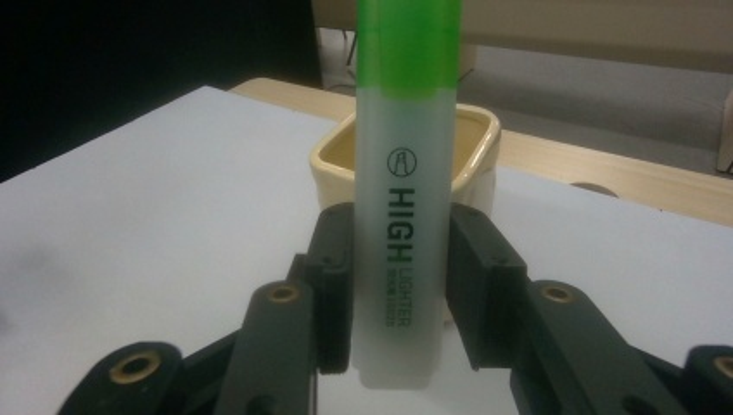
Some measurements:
So how far away from us is the highlighter at [403, 199] in this picture?
0.09 m
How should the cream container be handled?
Gently, as it looks breakable
how far behind the point at [578, 282], depth-wise, is the point at [500, 23]?
1.18 m
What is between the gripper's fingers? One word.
Highlighter
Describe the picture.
A dark gripper holds a green-capped highlighter upright in front of a glossy cream container on a white-topped table.
